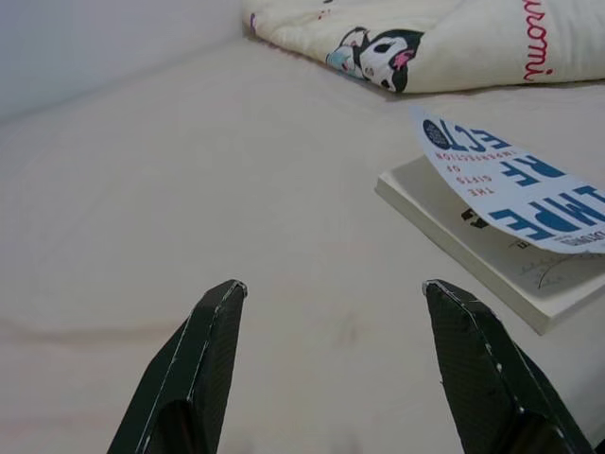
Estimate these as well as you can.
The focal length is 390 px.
depth of the pages at (492, 269)	0.298 m
the spot at pixel (504, 207) z distance from camera	0.299 m
camera range to the spot at pixel (47, 309)	0.349 m
sensor-to-spot at pixel (132, 408) distance	0.065 m
lens-to-spot at pixel (584, 163) distance	0.374 m
sensor-to-spot at pixel (527, 76) distance	0.489 m
farthest of the spot at pixel (410, 56) and the spot at pixel (490, 276)	the spot at pixel (410, 56)
